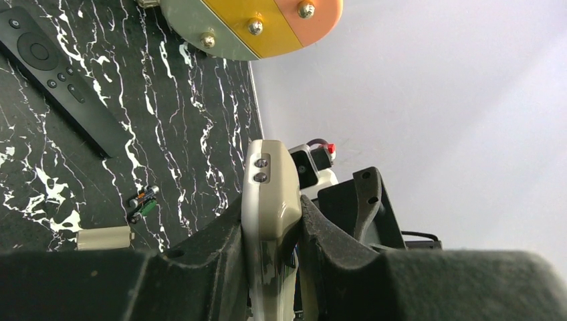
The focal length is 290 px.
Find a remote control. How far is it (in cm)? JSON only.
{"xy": [28, 48], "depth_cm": 24.6}
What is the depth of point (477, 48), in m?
0.579
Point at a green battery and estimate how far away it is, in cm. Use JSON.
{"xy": [150, 204], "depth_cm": 36.5}
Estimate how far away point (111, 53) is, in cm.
33.7
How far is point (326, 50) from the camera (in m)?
0.688
